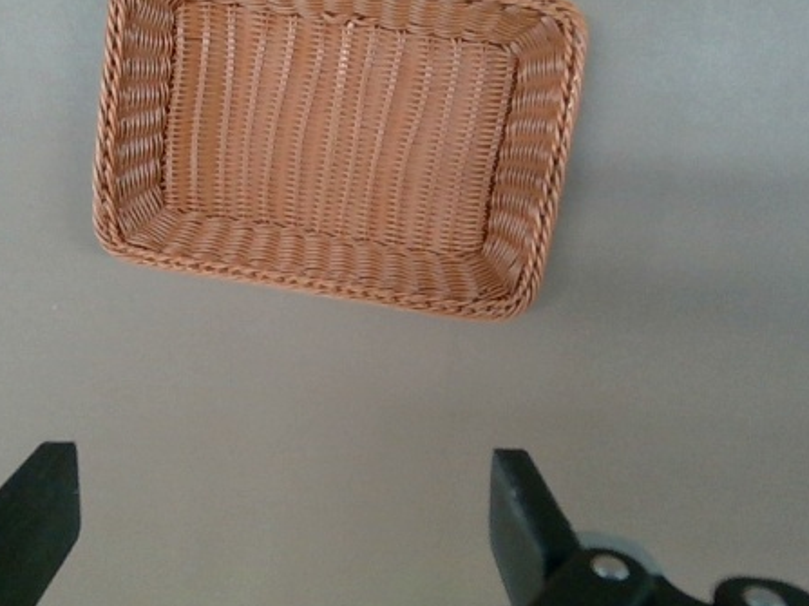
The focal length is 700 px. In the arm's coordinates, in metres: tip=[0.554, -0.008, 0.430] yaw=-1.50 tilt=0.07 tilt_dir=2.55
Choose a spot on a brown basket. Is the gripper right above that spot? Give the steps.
Brown basket: at (342, 127)
Going straight down, the gripper lands at: (340, 221)
Gap right in the image ~ 0.003 m
Gap up in the image ~ 0.078 m
Image right, in the arm's axes = (cos(yaw), sin(yaw)) = (cos(-1.50), sin(-1.50)) = (0.071, -0.997)
Image up, in the arm's axes = (-sin(yaw), cos(yaw)) = (0.997, 0.071)
Move = gap right * image right + gap up * image up = 0.003 * (0.071, -0.997) + 0.078 * (0.997, 0.071) = (0.078, 0.003) m
New position = tip + move = (0.554, -0.008) + (0.078, 0.003) = (0.632, -0.005) m
Length of the move = sqrt(0.078**2 + 0.003**2) = 0.078 m
Lined up (within 0.02 m)? 0.078 >= 0.02, so no
